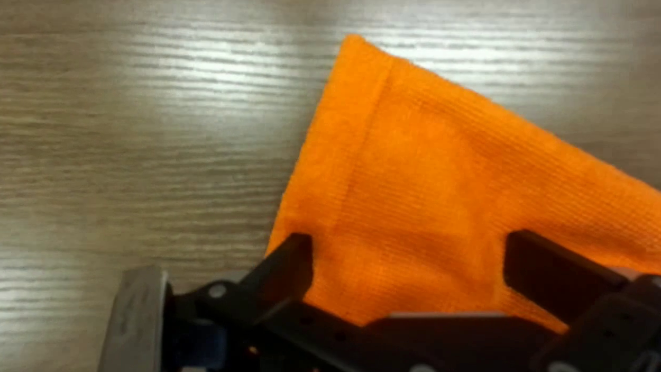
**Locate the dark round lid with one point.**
dark round lid not found

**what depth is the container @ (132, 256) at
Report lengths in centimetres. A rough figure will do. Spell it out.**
no container in view

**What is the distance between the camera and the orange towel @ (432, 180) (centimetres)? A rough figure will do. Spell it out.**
fifteen centimetres

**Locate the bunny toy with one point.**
no bunny toy visible

